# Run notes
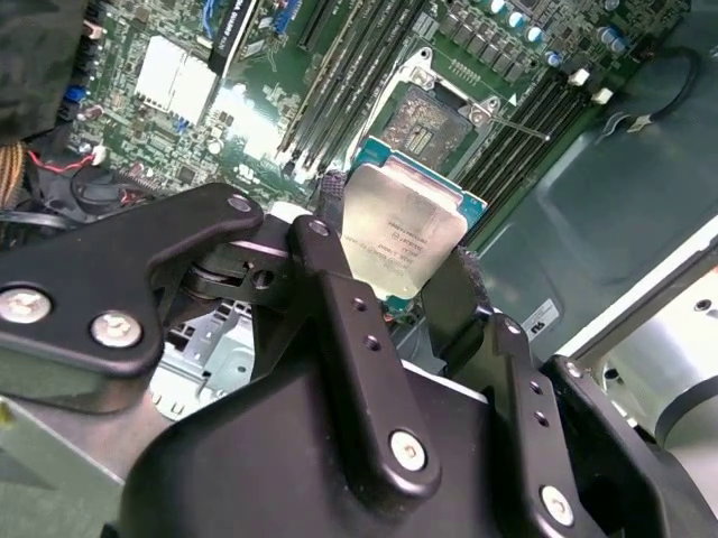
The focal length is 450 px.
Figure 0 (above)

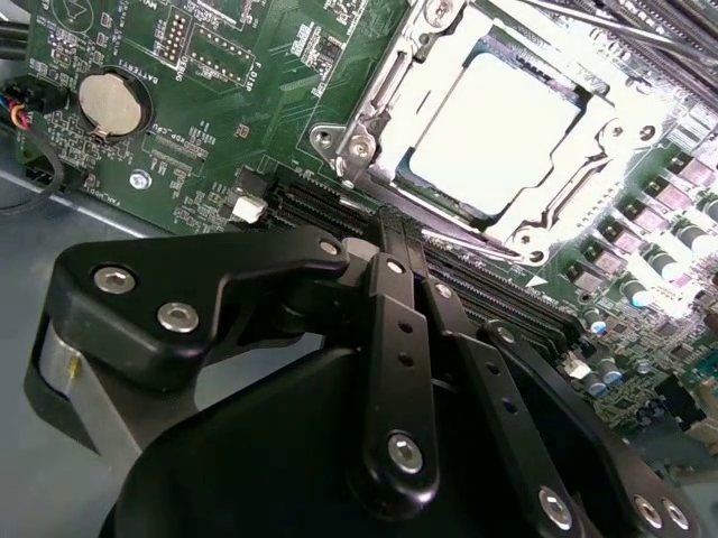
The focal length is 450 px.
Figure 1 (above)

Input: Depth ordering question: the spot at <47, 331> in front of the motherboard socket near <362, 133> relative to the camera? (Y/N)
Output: Y.
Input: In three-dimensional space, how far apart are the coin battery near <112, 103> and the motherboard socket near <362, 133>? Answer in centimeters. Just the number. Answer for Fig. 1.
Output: 8.2
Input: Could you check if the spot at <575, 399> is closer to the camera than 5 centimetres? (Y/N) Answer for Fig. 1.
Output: N.
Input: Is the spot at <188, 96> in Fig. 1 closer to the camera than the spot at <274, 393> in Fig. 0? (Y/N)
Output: N.
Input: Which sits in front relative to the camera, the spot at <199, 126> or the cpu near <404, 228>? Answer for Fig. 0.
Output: cpu near <404, 228>
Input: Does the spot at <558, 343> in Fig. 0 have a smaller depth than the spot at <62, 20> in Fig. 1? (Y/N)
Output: N.
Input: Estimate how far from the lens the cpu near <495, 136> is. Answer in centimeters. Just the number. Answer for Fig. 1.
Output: 14.3
